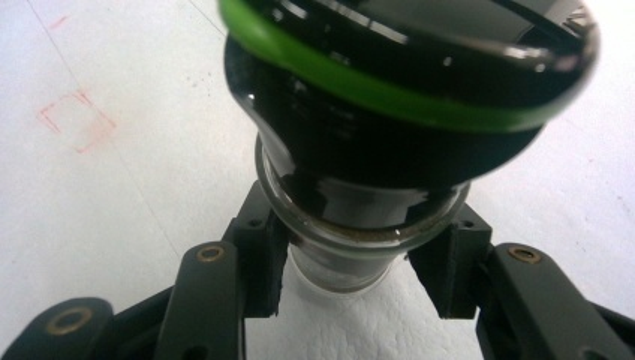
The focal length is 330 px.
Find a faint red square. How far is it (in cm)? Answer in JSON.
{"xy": [77, 122], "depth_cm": 18.3}
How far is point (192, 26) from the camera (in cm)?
21.9
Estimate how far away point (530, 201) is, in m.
0.156
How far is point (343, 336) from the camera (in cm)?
13.0
